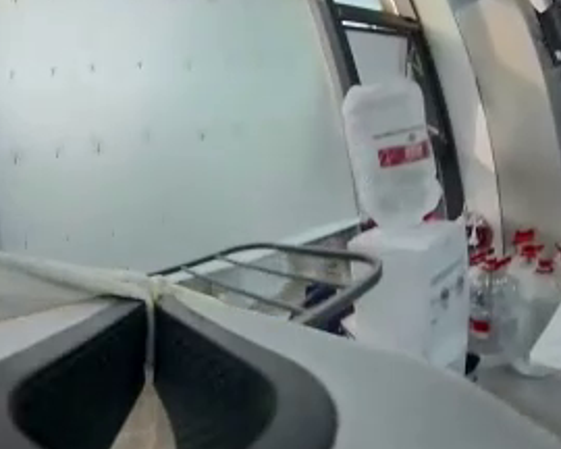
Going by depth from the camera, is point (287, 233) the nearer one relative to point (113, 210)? no
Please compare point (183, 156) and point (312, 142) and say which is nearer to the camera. The nearer one is point (183, 156).
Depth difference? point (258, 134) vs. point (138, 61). Close to 34.3 centimeters.
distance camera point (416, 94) The depth is 97.5 centimeters.
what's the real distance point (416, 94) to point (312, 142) My estimate is 62.0 centimeters.
